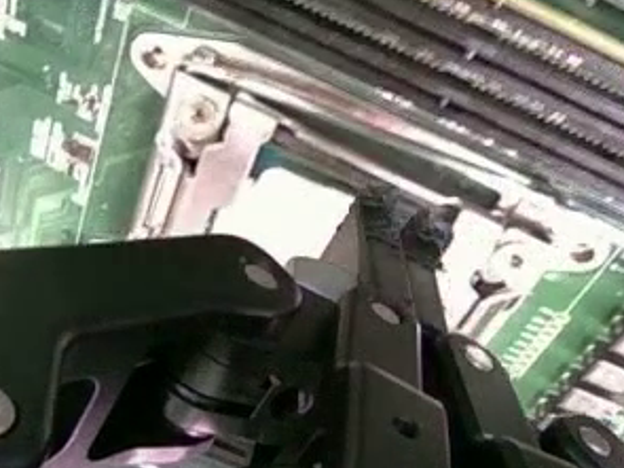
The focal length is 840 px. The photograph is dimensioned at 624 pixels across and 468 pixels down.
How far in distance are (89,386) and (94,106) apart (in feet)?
0.311

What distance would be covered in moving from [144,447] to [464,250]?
90 millimetres

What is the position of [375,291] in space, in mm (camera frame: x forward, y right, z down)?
(129, 10, 9)

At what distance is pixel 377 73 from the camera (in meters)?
0.157

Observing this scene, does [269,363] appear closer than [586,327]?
Yes

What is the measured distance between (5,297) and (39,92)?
103mm

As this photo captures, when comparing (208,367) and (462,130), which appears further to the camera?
(462,130)

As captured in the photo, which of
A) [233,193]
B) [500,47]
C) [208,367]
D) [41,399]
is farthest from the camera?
[233,193]

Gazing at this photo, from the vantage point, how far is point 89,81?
174mm

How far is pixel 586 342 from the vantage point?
0.186 m

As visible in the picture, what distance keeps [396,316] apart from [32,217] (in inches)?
4.33

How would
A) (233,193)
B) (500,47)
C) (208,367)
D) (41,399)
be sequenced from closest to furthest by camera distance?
(41,399) < (208,367) < (500,47) < (233,193)

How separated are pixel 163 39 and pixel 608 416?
0.429 feet

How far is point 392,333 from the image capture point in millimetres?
118

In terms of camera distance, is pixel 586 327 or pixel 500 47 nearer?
pixel 500 47

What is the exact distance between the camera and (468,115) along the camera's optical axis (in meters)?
0.158

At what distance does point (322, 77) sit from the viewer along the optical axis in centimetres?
16.2

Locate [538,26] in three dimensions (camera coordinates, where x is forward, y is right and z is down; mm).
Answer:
(144, 38, -35)

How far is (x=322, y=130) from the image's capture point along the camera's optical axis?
166 millimetres

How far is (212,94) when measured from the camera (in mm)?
163

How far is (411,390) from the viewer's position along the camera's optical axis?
9.9 cm

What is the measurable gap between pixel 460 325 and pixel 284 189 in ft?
0.162

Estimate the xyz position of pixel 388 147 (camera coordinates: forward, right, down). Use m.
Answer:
(0.165, 0.015, -0.017)
